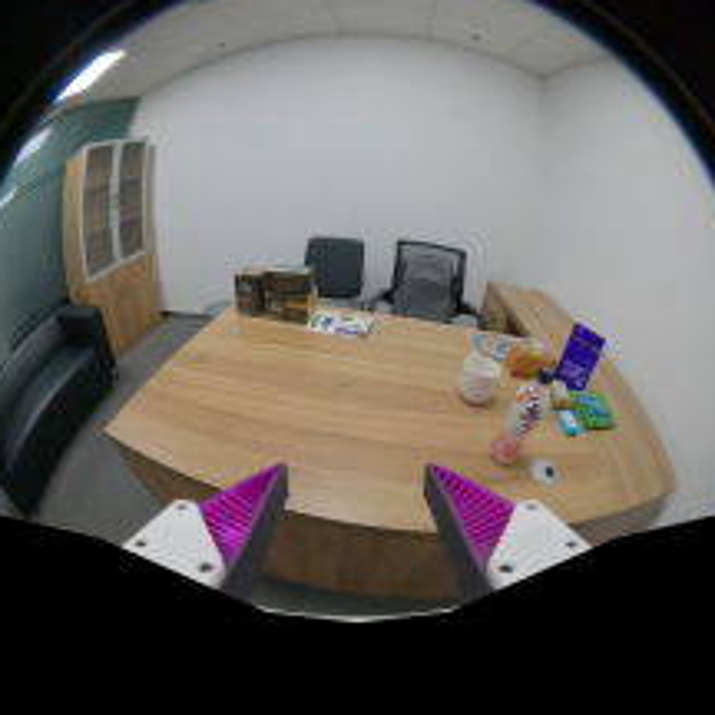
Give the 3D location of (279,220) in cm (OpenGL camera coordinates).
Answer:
(-56.3, 99.6, -187.9)

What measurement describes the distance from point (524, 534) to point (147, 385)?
2.604ft

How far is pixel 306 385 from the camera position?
25.88 inches

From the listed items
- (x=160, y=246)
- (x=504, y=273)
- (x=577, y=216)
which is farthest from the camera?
(x=160, y=246)

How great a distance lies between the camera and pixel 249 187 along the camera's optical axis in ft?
5.753

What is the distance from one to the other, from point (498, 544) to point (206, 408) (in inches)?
24.27

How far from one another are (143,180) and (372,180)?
76.57 inches

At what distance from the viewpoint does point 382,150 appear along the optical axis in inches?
61.07

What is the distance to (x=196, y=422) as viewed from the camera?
52.7cm

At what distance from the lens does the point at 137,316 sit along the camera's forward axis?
1.938 metres

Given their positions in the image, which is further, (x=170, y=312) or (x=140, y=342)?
(x=170, y=312)

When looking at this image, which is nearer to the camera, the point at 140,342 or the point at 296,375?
the point at 296,375

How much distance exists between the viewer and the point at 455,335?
36.54 inches

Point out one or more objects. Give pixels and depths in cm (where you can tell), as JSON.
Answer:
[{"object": "small pink-and-white bottle", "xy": [527, 412], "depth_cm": 41.8}, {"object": "long wooden table", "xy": [319, 405], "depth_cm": 60.7}, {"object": "brown box", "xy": [276, 296], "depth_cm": 87.0}, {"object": "purple upright card", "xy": [580, 355], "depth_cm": 67.3}, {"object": "wooden cabinet", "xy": [117, 233]}, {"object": "white cup", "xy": [481, 375]}]

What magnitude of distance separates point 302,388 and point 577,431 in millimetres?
687

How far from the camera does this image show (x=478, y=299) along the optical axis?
6.580ft

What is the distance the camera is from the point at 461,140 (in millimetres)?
1425

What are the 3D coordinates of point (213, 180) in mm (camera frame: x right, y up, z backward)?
(-1119, 1380, -1723)
